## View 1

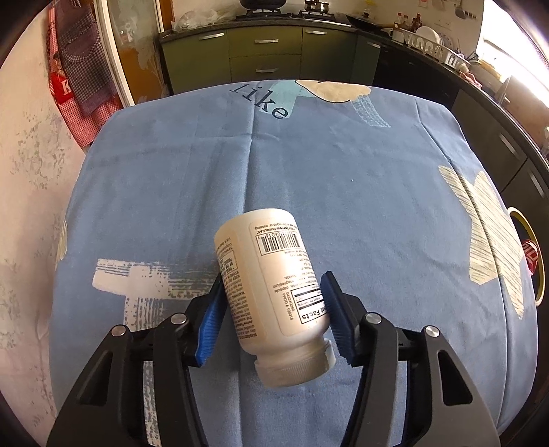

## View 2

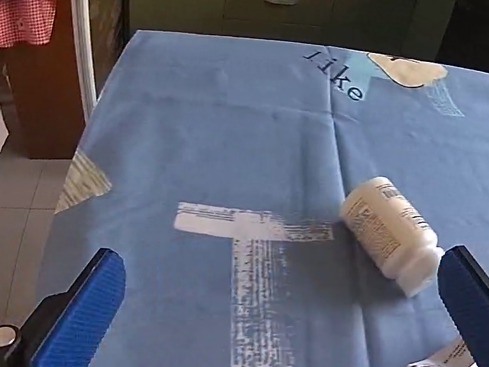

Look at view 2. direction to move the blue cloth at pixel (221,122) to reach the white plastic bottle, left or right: right
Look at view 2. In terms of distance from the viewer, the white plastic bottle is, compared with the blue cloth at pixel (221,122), closer.
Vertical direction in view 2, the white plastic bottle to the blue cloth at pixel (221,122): up.
